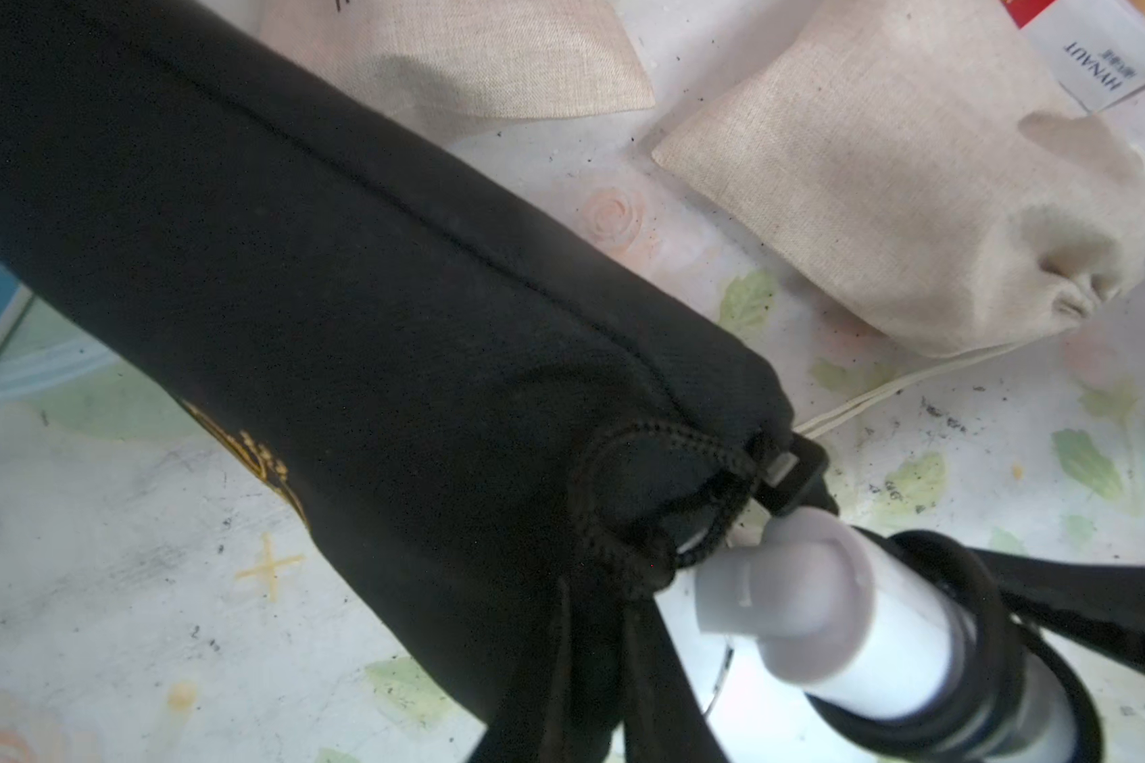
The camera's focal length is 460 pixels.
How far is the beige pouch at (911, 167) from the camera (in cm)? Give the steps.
Actual size ≈ 17.6 cm
Edge pixels: (796, 40), (1059, 330)
Size in the image = √((1059 − 796)² + (330 − 40)²) = 391 px
Depth = focal length × actual size / size in the image = 460 × 17.6 / 391 = 20.7 cm
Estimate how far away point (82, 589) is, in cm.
21.6
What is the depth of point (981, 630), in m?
0.098
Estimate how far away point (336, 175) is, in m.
0.105
